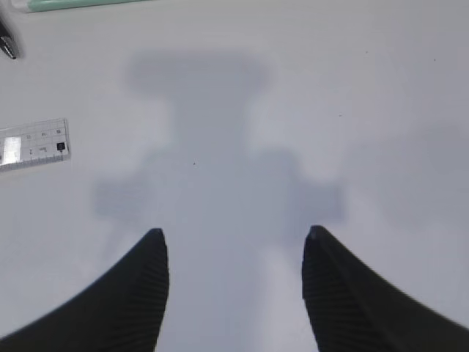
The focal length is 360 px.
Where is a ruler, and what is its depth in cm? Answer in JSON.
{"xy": [33, 144], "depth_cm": 25.0}
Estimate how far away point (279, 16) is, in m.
0.25
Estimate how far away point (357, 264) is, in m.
0.09
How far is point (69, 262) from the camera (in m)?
0.24
